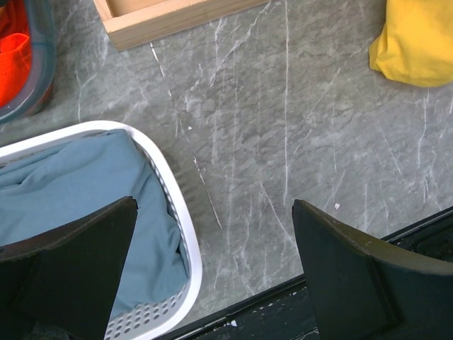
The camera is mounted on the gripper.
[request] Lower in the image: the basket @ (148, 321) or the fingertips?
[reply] The basket @ (148, 321)
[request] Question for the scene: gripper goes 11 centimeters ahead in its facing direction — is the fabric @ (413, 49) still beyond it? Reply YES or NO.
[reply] YES
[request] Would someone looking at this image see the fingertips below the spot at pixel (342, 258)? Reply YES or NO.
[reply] NO
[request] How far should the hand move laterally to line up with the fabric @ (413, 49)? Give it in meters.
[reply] Right by 0.252 meters
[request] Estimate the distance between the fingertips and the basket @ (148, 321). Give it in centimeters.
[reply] 23.3 centimeters
